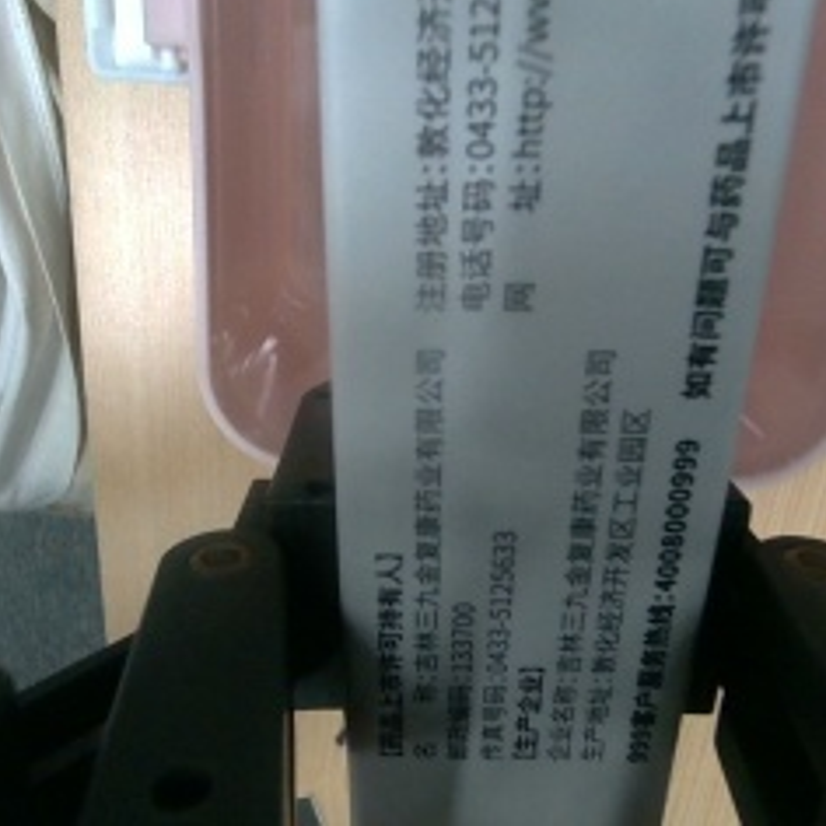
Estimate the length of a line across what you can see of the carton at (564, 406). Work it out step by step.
True size ≈ 3.4 cm
Edge pixels: (337, 406), (740, 406)
Apparent size = 740 - 337 = 403 px
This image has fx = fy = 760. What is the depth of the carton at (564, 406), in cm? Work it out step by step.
Distance from the camera = focal length * true size / apparent size = 760 * 3.4 / 403 = 6.4 cm
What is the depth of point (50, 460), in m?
0.375
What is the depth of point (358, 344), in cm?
6.3
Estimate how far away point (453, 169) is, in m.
0.057
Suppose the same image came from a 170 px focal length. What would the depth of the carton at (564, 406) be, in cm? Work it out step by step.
Distance from the camera = focal length * true size / apparent size = 170 * 3.4 / 403 = 1.4 cm
